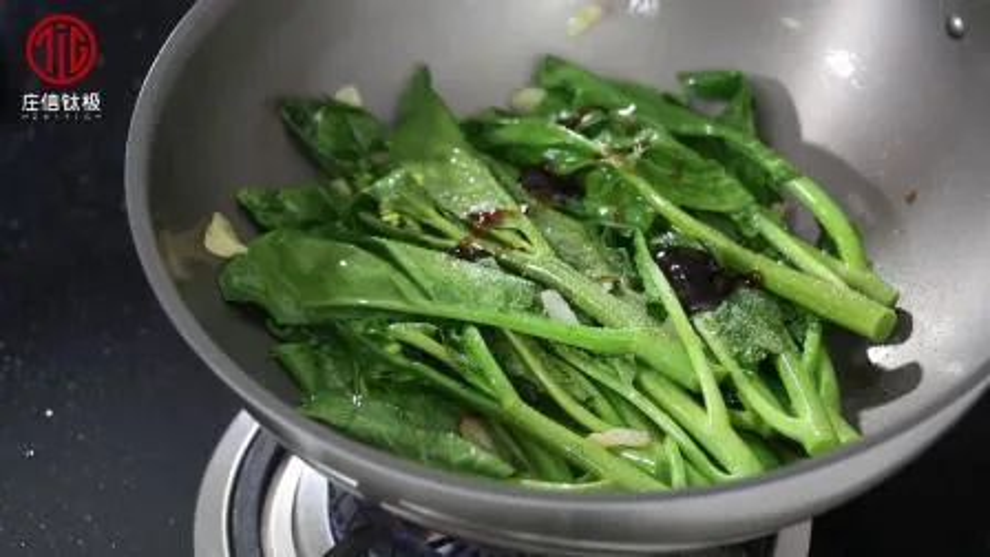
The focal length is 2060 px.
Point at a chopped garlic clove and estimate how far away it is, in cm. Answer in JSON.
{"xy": [622, 438], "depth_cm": 67.7}
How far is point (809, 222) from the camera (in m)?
0.77
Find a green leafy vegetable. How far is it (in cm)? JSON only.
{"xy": [557, 281], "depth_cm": 70.4}
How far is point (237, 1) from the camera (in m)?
0.72
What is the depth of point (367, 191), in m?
0.73
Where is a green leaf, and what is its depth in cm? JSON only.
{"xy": [407, 427], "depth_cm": 65.7}
